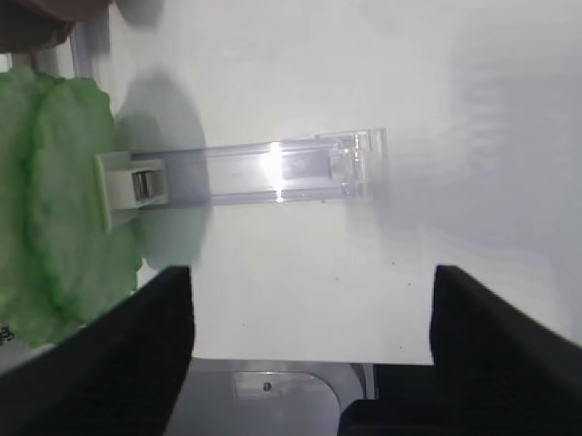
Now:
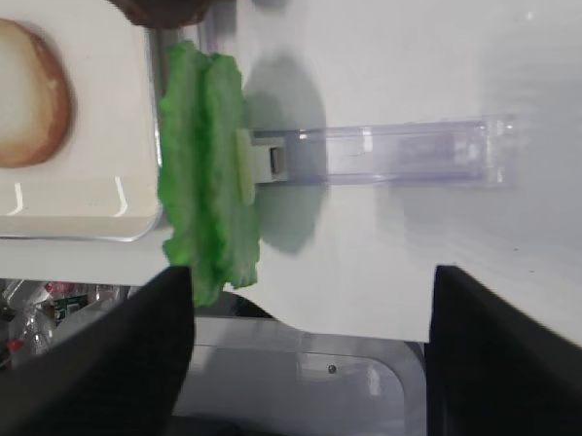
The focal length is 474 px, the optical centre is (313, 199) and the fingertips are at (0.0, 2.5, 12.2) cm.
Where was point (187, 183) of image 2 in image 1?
[7, 219]
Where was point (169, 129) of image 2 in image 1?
out of view
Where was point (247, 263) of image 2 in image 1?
[113, 295]
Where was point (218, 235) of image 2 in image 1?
[47, 272]
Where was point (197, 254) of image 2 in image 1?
[22, 292]
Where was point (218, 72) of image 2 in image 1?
[60, 98]
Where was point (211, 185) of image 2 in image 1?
[35, 220]
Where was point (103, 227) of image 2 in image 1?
out of view
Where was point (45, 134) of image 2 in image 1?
out of view
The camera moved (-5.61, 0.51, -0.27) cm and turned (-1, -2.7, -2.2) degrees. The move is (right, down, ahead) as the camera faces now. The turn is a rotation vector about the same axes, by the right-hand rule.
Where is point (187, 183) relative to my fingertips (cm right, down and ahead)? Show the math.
In image 1: (7, 219)
Lens distortion: small
Corrected for the turn = (7, 219) rotated by (1, 2.7, 2.2) degrees = (37, 199)
Disparity in x = 37 - 187 = -150 px
Pixels from centre = 37 - 313 = -276 px
Depth = (focal length · move right - pixels from centre · move ahead) / disparity = (474 · (-5.61) - (-276) · (-0.27)) / (-150) = (-2659.14 - 74.52) / (-150) = -2733.66 / (-150) = 18.2 cm
Right of the camera = (x - centre x) · depth / focal length = (187 - 313) · 18.2 / 474 = -4.8 cm
Down from the camera = (y - centre y) · depth / focal length = (183 - 199) · 18.2 / 474 = -0.6 cm
From the fingertips = (right, down, depth) - fingertips = (-4.8, -0.6, 18.2) - (0.0, 2.5, 12.2) = (-4.8, -3.1, 6.0) cm
Would the fingertips close on that exact spot? no
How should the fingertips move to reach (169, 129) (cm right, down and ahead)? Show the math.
In image 1: out of view, so can't triangulate
Depth by eye ≈ 17.6 cm
Right of the camera = (x - centre x) · depth / focal length = (169 - 313) · 17.6 / 474 = -5.3 cm
Down from the camera = (y - centre y) · depth / focal length = (129 - 199) · 17.6 / 474 = -2.6 cm
From the fingertips = (right, down, depth) - fingertips = (-5.3, -2.6, 17.6) - (0.0, 2.5, 12.2) = (-5.3, -5.1, 5.4) cm
Would the fingertips close on that exact spot? no
